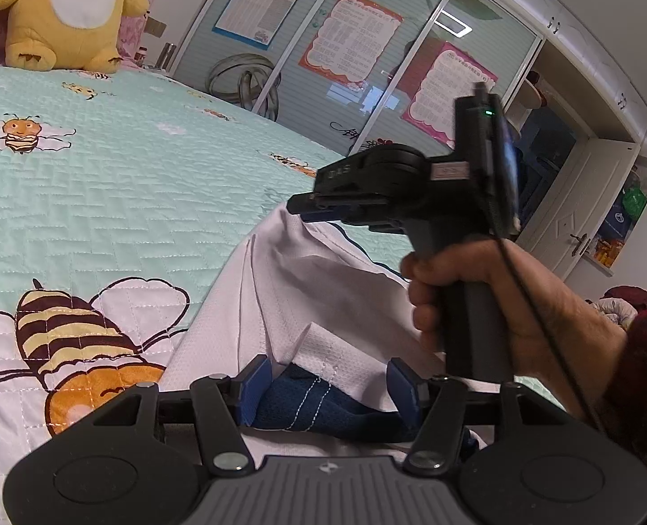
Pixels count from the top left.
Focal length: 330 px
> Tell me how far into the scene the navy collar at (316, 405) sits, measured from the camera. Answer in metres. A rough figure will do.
0.13 m, roughly.
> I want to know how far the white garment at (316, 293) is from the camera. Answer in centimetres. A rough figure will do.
The camera is 22 cm from the white garment at (316, 293).
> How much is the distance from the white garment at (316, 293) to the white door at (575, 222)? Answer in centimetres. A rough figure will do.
About 282 cm, straight-line.
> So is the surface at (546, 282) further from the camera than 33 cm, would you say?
no
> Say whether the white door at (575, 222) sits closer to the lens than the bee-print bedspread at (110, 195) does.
no
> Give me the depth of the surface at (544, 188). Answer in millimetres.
It's roughly 2784 mm from the lens.
